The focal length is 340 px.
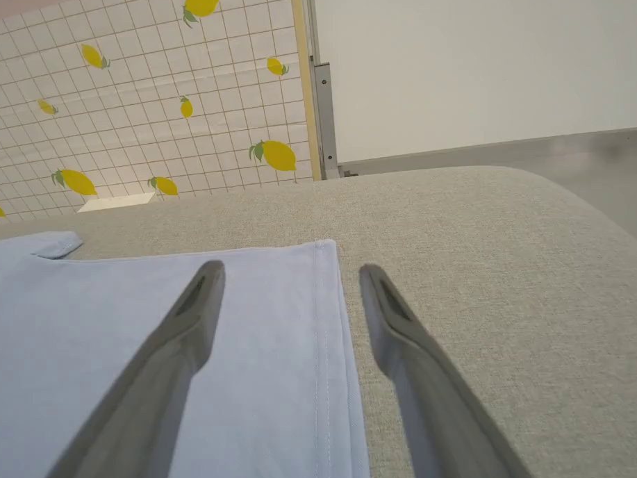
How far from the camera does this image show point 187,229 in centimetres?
35.7

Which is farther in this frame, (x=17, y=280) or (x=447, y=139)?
(x=447, y=139)

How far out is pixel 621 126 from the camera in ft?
3.56

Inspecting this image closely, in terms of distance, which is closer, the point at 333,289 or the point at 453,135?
the point at 333,289

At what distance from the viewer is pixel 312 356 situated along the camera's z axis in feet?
0.72

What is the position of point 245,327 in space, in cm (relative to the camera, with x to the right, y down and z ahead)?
(-5.1, 6.3, 24.1)

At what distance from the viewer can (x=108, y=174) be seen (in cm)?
91.3

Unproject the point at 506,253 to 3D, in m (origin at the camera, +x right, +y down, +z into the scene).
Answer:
(0.150, 0.012, 0.292)

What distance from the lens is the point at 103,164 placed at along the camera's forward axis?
2.932ft

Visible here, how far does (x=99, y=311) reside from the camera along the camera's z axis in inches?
10.38

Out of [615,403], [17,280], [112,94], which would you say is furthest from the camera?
[112,94]

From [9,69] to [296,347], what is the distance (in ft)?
3.31

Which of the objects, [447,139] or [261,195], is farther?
[447,139]

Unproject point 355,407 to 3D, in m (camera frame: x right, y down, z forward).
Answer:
(0.021, 0.094, 0.193)

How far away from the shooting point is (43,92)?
0.77 m

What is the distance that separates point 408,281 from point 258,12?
2.301 feet

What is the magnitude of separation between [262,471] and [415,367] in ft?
0.45

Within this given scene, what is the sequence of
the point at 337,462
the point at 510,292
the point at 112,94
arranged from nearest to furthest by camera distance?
1. the point at 337,462
2. the point at 510,292
3. the point at 112,94

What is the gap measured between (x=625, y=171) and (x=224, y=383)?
4.218 feet

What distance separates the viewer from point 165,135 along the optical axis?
0.85 m

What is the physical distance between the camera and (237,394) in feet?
0.66

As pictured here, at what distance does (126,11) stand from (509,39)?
93.7 cm

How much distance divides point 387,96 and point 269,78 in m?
0.38
